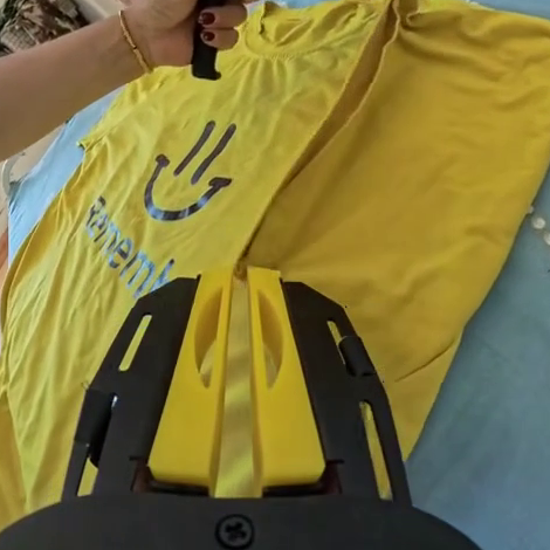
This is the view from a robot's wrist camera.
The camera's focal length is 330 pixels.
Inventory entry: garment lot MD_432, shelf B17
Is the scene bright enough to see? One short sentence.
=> Yes, the scene is well lit, though the image looks a little soft.
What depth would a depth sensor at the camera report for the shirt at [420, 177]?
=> 191 mm.
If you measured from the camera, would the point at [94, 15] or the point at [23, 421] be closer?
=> The point at [23, 421].
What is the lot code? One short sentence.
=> The lot code is MD_432.
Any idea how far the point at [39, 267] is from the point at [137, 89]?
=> 387 mm.
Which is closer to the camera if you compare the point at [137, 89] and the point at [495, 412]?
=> The point at [495, 412].
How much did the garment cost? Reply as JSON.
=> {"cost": null, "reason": "can't tell from the photo"}
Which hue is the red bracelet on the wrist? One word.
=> Gold
